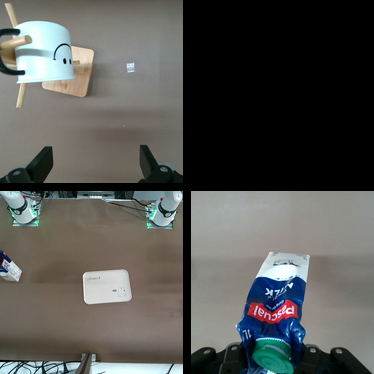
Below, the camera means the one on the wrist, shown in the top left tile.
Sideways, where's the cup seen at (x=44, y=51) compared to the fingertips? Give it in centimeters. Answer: 7.9 left
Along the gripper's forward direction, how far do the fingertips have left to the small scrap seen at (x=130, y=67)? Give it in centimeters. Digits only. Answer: 32.6
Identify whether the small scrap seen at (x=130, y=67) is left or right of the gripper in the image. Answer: right
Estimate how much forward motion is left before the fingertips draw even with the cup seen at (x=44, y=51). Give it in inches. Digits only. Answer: 2.3
